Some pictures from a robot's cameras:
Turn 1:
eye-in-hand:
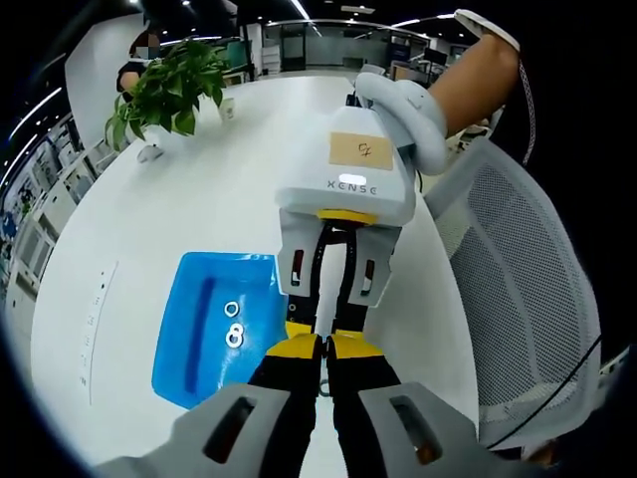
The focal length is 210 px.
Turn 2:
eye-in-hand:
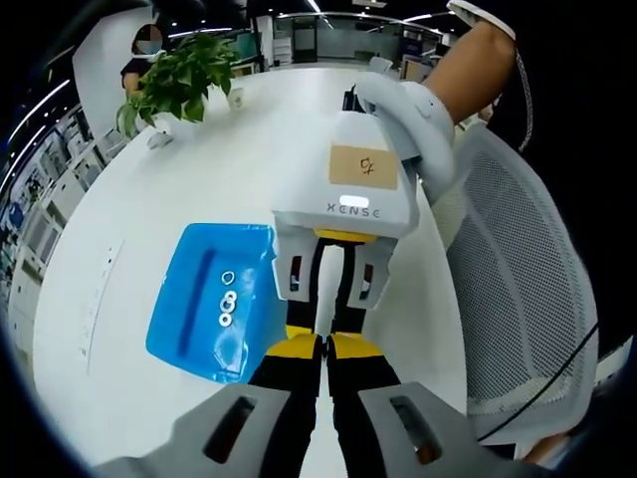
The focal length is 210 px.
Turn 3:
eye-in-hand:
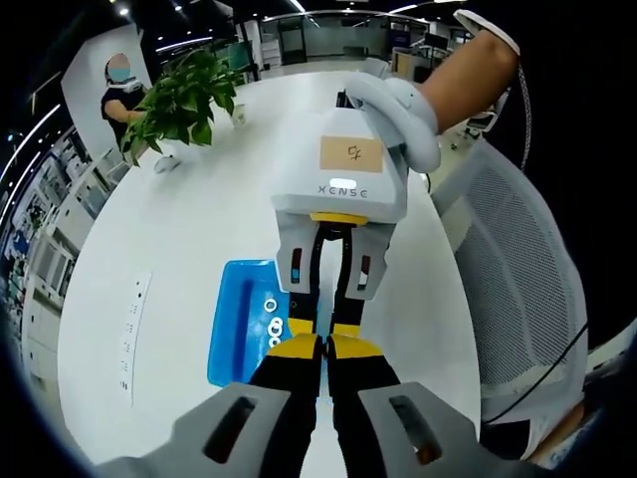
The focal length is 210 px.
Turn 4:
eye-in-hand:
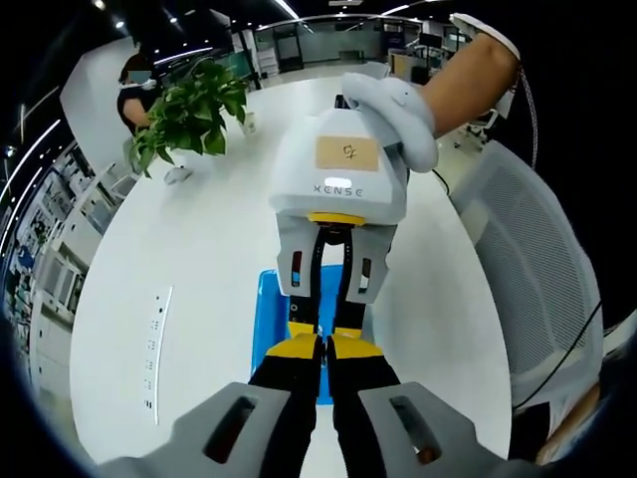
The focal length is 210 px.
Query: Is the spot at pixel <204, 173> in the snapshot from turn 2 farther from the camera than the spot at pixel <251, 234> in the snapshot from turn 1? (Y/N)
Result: Y
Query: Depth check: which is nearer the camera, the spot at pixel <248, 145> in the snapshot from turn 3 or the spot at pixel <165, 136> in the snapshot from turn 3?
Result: The spot at pixel <165, 136> in the snapshot from turn 3
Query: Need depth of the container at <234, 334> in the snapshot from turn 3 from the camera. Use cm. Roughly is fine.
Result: 25 centimeters
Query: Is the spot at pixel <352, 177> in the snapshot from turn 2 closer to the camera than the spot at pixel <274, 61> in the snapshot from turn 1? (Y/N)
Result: Y
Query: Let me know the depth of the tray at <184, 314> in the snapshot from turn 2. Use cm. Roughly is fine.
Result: 20 centimeters
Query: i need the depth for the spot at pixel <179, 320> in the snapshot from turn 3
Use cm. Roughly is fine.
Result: 27 centimeters
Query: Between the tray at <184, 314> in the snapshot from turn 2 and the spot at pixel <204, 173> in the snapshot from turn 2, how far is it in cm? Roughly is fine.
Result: 30 centimeters
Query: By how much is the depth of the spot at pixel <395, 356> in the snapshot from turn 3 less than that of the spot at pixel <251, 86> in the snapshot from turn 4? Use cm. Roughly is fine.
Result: 116 centimeters
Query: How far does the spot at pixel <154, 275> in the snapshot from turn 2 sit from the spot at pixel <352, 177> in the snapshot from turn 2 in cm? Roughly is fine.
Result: 32 centimeters
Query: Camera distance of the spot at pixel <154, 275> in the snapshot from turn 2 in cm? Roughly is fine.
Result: 24 centimeters
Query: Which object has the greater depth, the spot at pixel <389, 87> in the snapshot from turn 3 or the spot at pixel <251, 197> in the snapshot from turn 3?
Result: The spot at pixel <251, 197> in the snapshot from turn 3
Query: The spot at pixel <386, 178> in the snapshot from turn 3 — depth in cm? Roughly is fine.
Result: 8 centimeters
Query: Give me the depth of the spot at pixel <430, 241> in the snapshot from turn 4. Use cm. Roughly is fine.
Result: 33 centimeters
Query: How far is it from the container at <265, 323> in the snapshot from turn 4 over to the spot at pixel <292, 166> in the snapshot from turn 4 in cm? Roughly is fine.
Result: 23 centimeters
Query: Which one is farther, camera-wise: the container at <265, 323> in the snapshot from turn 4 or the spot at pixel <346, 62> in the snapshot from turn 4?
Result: The spot at pixel <346, 62> in the snapshot from turn 4
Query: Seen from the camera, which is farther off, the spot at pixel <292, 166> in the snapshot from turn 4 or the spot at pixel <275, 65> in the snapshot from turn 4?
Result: The spot at pixel <275, 65> in the snapshot from turn 4
